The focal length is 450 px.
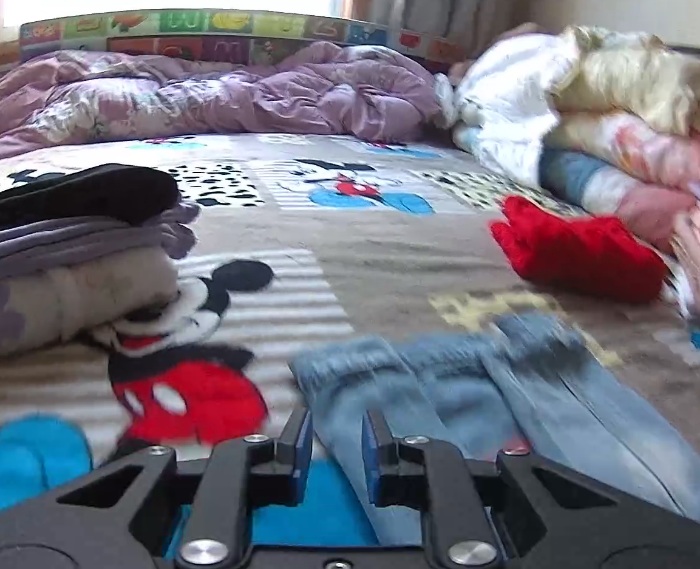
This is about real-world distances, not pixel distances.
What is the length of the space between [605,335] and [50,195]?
0.50 metres

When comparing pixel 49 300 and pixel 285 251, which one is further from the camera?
pixel 285 251

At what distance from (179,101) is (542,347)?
1215mm

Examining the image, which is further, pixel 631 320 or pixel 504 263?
pixel 504 263

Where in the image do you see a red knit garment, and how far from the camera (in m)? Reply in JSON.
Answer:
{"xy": [580, 258], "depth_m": 0.450}

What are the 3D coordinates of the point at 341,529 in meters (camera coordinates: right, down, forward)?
(-0.003, 0.109, 0.180)

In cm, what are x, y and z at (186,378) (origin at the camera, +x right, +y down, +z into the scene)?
(-10.1, 5.7, 26.3)

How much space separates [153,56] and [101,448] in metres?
1.53

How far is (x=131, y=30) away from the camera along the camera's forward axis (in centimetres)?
127.8

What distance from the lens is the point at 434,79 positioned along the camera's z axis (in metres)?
1.48

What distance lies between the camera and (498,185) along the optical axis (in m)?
0.93

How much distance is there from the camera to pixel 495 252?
53.1 centimetres

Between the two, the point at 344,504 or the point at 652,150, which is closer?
the point at 344,504

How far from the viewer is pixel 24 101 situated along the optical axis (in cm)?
101.9

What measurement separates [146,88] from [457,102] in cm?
96.6

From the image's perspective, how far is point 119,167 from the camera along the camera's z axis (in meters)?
0.33

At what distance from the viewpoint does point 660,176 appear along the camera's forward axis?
0.70 meters

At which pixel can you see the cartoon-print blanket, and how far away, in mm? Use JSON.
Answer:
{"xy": [325, 283], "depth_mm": 402}

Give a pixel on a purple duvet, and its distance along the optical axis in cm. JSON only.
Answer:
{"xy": [216, 95], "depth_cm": 120.9}

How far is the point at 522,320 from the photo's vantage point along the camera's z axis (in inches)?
13.03
